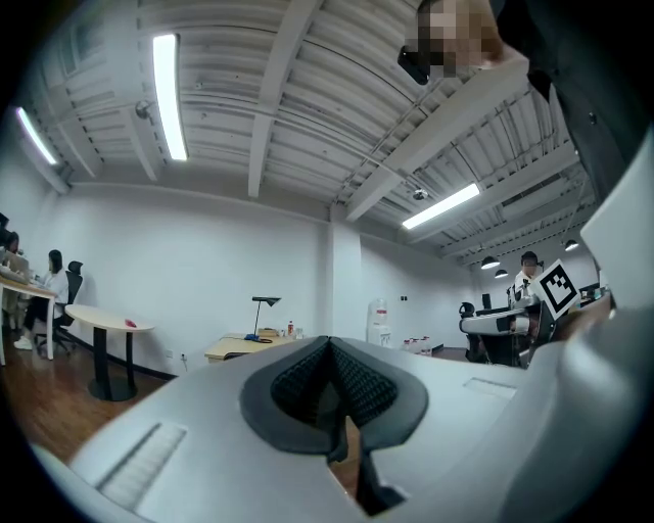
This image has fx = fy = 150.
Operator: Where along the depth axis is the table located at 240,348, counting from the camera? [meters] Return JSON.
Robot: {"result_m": 1.06}
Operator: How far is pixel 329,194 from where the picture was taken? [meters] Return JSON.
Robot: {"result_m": 2.57}
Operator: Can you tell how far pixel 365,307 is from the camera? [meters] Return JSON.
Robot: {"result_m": 2.61}
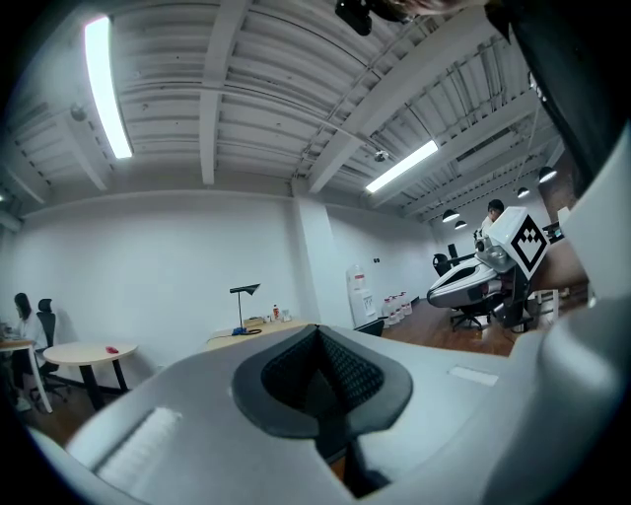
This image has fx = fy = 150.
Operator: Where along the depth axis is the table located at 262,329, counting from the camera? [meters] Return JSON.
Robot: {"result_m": 1.38}
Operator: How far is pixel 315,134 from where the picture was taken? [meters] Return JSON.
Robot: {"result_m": 1.72}
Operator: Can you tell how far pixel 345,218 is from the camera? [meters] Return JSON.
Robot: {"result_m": 3.10}
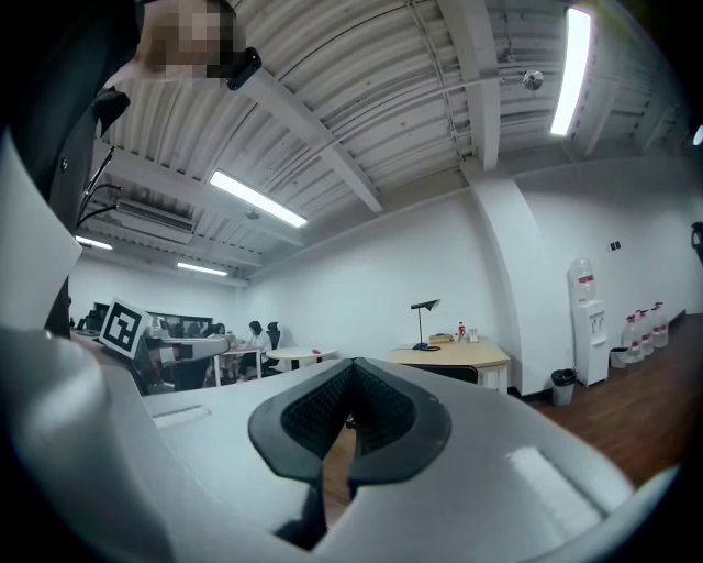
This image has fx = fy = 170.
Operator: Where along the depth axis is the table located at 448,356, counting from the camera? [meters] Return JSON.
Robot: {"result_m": 1.12}
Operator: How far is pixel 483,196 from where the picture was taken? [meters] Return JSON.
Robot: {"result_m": 1.60}
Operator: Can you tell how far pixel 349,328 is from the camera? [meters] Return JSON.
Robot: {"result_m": 2.55}
